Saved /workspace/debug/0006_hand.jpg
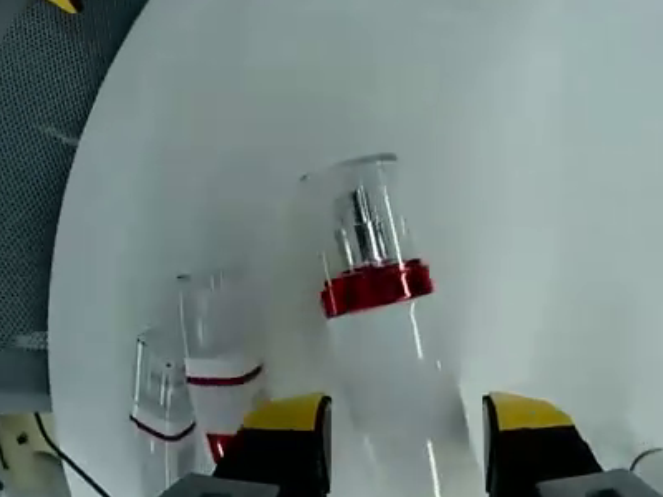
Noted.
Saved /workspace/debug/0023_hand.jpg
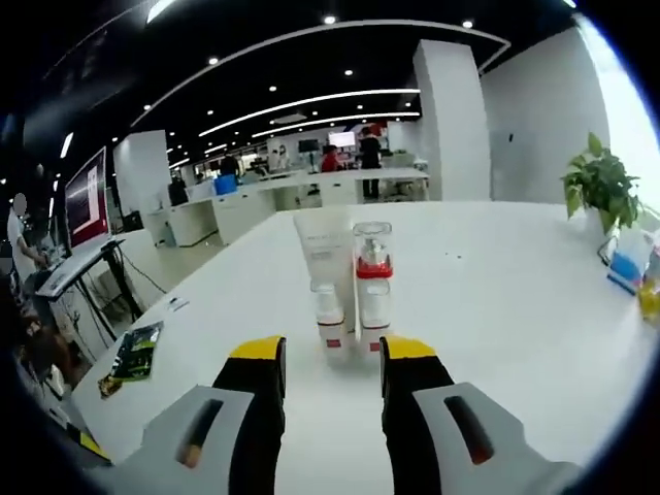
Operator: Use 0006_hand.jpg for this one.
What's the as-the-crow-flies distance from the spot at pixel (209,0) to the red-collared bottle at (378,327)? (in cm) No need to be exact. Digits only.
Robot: 21
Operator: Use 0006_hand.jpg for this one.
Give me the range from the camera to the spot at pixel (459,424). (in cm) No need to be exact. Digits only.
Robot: 13
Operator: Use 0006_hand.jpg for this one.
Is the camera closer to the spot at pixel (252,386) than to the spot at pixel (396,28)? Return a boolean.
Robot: True
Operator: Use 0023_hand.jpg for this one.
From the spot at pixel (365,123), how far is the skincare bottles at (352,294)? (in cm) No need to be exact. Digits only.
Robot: 581
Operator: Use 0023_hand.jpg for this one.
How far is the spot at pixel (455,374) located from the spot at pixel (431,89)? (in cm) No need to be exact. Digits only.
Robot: 274
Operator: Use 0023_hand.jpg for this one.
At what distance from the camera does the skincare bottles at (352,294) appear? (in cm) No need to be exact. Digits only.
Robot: 22
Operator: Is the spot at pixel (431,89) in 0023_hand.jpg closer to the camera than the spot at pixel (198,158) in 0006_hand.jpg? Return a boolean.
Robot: False
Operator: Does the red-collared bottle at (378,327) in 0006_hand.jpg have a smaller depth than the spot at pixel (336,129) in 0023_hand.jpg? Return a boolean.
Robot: True
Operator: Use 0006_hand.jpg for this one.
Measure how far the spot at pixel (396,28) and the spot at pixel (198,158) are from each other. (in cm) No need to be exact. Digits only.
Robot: 12
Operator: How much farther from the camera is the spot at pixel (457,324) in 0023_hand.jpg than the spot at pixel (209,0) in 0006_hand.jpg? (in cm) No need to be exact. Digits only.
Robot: 10
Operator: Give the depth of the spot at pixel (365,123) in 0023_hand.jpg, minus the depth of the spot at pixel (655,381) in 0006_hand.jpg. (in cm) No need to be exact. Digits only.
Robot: 490
